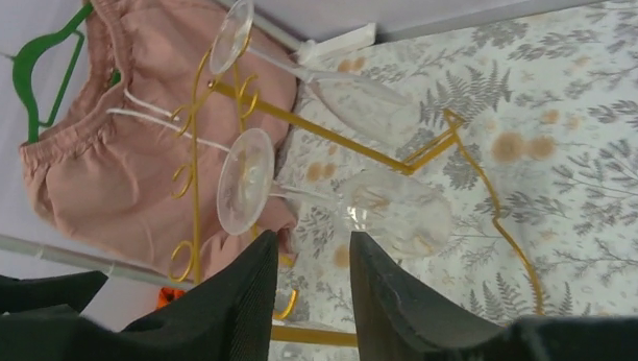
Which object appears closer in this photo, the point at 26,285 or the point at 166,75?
the point at 26,285

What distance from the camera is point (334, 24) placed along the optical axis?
0.824 meters

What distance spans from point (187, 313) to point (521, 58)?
0.589m

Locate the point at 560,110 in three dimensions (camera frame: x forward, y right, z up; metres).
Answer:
(0.507, 0.272, 0.079)

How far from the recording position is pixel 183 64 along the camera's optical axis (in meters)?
0.725

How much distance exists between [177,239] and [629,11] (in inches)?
26.25

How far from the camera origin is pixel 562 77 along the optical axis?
1.699 feet

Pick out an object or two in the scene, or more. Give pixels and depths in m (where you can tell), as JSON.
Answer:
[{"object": "rack", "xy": [325, 134], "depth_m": 0.492}, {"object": "glass", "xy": [397, 210]}]

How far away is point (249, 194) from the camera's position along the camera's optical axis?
288 millimetres

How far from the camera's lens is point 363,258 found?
0.114m

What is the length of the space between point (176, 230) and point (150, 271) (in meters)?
0.087

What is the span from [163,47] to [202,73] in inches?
2.87

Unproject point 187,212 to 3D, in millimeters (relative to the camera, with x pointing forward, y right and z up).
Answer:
(730, -214, -52)

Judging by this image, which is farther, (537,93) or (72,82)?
(72,82)

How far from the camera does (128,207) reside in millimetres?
680

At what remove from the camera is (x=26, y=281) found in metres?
0.404

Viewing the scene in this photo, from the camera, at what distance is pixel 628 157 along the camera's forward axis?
442 millimetres

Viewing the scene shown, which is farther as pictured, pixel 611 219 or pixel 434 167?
pixel 434 167
